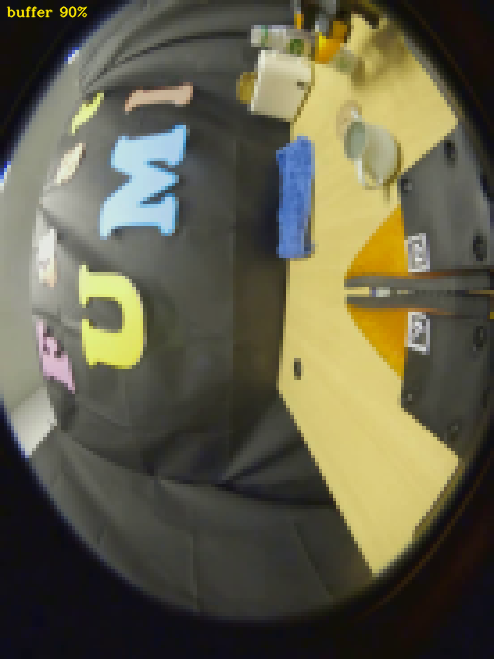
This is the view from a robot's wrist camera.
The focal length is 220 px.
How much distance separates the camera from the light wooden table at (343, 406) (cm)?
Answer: about 35.1 cm
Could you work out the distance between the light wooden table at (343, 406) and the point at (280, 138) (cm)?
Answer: about 79.1 cm
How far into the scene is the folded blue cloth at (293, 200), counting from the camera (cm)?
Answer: about 49.1 cm
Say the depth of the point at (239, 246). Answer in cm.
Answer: about 59.7 cm
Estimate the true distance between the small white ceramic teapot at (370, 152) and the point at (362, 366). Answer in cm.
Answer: about 31.1 cm
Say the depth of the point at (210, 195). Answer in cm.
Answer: about 54.2 cm
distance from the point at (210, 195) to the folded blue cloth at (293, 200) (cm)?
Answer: about 27.8 cm
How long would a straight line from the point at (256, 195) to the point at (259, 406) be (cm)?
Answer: about 69.5 cm
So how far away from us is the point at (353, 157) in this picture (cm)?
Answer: about 19.3 cm
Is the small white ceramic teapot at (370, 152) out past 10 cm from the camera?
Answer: yes
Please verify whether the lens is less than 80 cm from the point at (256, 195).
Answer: yes
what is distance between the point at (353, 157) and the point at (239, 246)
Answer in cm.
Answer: about 44.9 cm
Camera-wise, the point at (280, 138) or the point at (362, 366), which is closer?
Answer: the point at (362, 366)
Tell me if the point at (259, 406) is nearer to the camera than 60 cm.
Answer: no
